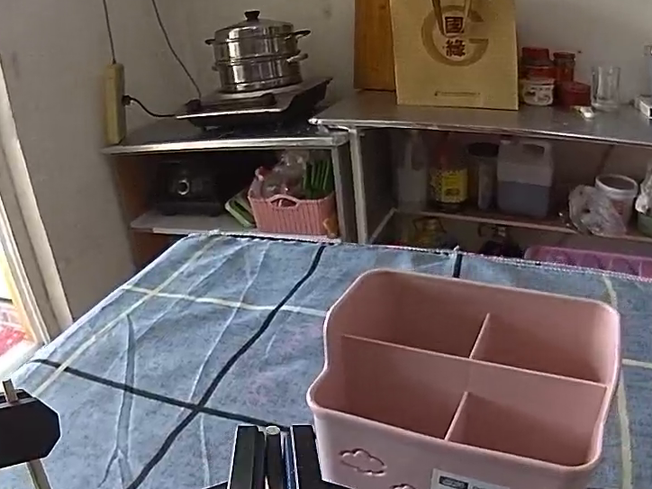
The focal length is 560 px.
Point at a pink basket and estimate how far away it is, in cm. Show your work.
Position in the image: (278, 214)
Edge pixels: (247, 198), (338, 223)
Size in the image = sqrt((338 - 247)^2 + (223 - 198)^2) = 94 px
True size: about 24.4 cm
Distance from the camera = focal length * true size / size in the image = 560 * 24.4 / 94 = 145.4 cm
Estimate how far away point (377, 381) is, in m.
0.293
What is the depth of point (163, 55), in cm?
163.9
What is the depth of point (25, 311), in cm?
157.0
